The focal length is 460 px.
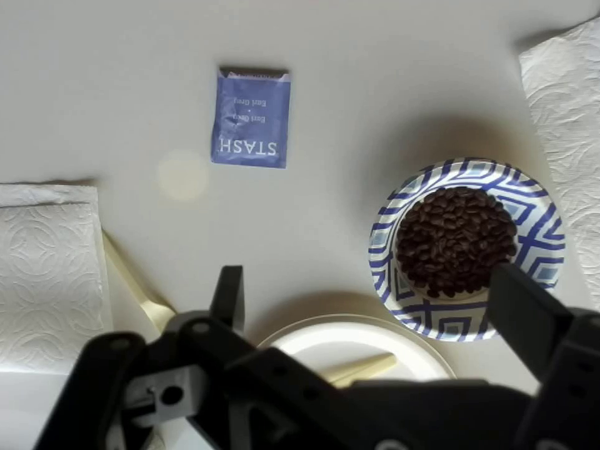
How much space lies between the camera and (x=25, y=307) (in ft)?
1.393

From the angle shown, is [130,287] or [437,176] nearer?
[437,176]

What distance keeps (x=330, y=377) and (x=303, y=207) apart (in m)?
0.165

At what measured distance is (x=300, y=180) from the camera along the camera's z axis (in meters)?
0.397

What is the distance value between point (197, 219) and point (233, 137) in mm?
81

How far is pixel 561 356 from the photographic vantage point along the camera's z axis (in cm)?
9.7

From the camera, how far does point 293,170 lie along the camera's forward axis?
396 mm

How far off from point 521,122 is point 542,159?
0.035 m

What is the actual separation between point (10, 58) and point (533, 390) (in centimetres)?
55.2

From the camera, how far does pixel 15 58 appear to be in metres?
0.389

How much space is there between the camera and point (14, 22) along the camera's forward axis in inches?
15.08

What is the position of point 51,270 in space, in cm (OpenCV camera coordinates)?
(-23.3, 4.3, 42.1)

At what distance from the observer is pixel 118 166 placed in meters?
0.404

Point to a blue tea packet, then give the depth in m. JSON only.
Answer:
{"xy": [252, 118], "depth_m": 0.385}

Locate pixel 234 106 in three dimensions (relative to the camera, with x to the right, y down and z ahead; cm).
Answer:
(-5.6, -10.0, 38.4)

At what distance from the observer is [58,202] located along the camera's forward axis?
41.1 cm

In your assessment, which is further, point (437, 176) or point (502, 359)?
point (502, 359)

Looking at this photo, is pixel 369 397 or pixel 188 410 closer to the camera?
pixel 369 397
